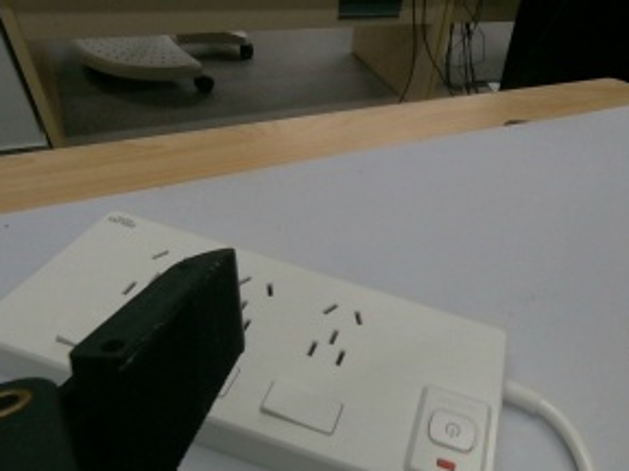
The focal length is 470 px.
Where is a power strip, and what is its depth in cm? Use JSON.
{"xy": [359, 406], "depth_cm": 18.5}
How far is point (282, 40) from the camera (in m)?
2.20
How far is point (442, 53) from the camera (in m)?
1.69
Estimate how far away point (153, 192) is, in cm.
30.0
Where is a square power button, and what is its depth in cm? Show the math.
Position in the image: (448, 443)
Endpoints: (413, 430), (485, 448)
Apparent size = sqrt((485 - 413)^2 + (448 - 430)^2) = 74 px
Real size ≈ 2.8 cm
Depth = focal length * real size / apparent size = 470 * 2.8 / 74 = 17.8 cm
